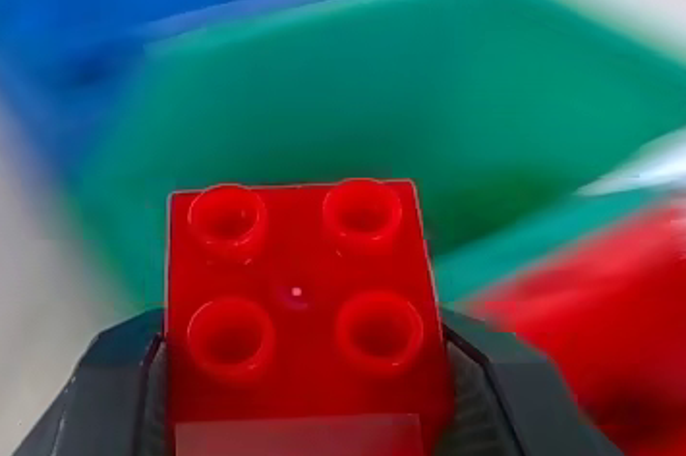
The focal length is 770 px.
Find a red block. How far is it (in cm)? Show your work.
Location: (310, 317)
Edges: (165, 333), (439, 322)
Size in the image = √((439 - 165)² + (333 - 322)²) = 274 px
Real size ≈ 3.1 cm
Depth = focal length × real size / size in the image = 770 × 3.1 / 274 = 8.7 cm
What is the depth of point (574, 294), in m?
0.148
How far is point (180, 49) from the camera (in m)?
0.210
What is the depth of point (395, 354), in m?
0.085
